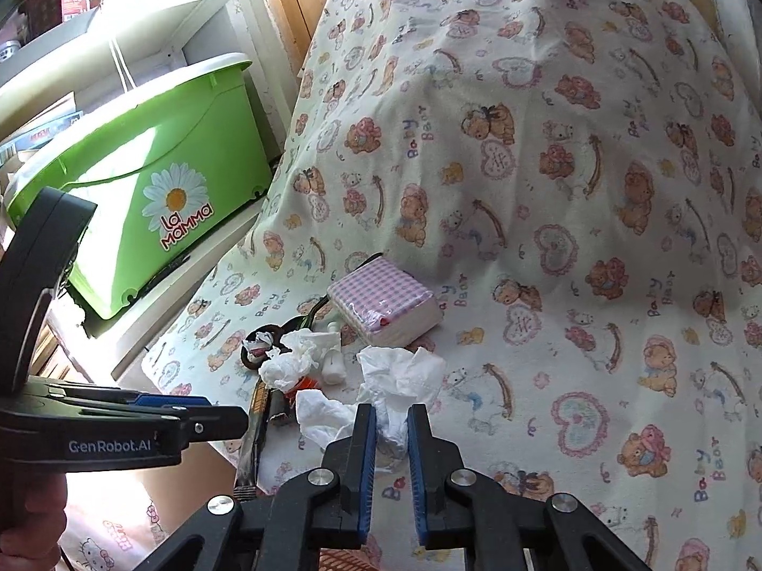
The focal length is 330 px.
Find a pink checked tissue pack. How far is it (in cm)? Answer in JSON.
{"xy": [381, 300], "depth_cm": 21.3}
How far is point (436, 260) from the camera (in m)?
0.24
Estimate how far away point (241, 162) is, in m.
0.46
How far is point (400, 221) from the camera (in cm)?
24.8
